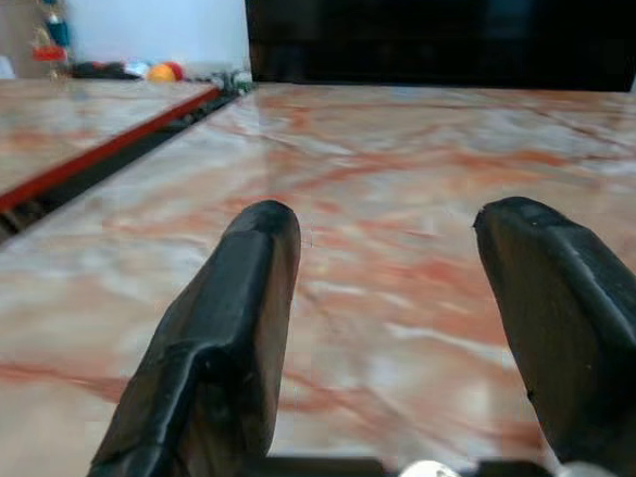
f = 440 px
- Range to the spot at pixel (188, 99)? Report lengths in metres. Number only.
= 0.852
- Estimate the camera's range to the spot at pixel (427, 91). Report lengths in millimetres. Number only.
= 858
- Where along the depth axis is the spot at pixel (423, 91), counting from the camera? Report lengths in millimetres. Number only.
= 858
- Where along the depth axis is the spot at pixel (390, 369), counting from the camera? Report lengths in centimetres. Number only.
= 22.7
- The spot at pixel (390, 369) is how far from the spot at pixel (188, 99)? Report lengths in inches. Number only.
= 30.2
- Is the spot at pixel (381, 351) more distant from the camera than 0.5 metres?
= No.
